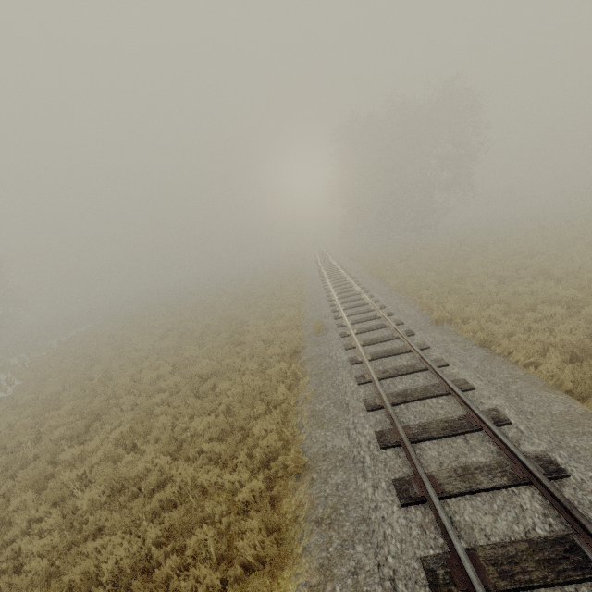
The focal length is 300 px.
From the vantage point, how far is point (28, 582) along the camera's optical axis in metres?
5.27

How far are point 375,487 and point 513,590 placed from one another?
204cm

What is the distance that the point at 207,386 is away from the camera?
10.9 meters

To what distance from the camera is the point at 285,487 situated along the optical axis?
20.2 ft

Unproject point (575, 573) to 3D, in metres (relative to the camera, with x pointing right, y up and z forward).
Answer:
(3.11, -3.09, 3.29)

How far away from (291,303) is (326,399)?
12.8 m

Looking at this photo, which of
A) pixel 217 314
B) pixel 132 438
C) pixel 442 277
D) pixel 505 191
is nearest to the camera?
pixel 132 438

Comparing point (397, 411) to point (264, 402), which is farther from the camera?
point (264, 402)

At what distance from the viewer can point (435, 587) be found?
3.47 metres

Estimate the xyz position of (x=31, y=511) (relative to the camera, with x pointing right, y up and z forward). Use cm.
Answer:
(-611, -500, 685)

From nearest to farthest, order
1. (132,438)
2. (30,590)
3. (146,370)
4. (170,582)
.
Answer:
(170,582), (30,590), (132,438), (146,370)

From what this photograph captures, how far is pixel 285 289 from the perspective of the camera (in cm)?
2603

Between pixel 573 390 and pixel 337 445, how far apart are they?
544 centimetres

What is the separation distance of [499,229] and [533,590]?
32369mm

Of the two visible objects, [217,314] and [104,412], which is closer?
[104,412]

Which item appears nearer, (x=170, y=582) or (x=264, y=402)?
(x=170, y=582)

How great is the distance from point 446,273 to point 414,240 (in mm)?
21181

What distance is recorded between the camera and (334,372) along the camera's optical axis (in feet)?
31.0

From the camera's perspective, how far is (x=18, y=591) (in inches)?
203

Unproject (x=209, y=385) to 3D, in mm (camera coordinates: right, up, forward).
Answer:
(-3214, -3317, 11000)

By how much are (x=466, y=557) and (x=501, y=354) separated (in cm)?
649

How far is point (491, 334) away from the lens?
1050 centimetres
